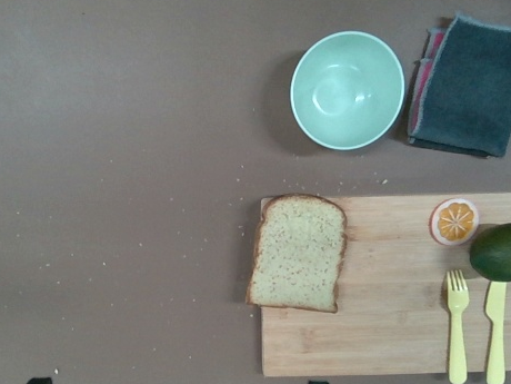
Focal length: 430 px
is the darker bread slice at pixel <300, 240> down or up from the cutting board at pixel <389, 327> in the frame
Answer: up
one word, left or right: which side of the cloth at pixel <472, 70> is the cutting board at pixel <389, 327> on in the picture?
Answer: left
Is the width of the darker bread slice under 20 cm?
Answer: yes
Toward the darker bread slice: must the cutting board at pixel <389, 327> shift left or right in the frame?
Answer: left
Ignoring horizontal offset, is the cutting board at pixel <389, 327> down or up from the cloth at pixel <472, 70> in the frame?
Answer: down
